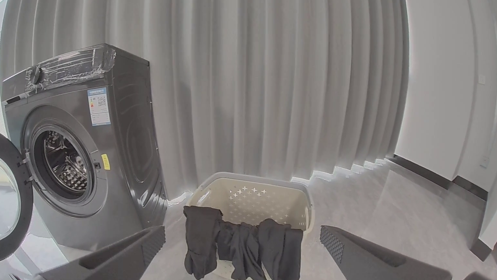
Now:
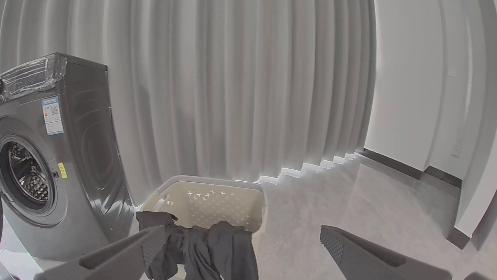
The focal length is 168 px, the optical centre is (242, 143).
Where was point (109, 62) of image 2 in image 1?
[151, 58]
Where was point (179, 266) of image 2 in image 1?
[221, 262]
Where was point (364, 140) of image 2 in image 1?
[395, 145]
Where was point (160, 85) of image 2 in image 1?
[201, 83]
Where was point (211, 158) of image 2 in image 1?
[246, 157]
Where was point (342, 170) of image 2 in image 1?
[372, 175]
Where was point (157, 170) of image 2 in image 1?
[193, 166]
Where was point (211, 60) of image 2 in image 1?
[251, 60]
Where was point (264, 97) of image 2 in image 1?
[301, 99]
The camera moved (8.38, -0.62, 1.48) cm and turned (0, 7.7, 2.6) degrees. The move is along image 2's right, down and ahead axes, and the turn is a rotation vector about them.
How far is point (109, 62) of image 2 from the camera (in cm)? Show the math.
In image 1: (151, 58)
Lens distortion: too large to triangulate
Depth by eye ≈ 63.7 cm
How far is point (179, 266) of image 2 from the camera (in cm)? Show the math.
In image 1: (221, 262)
Lens distortion: too large to triangulate
Depth by eye ≈ 45.3 cm
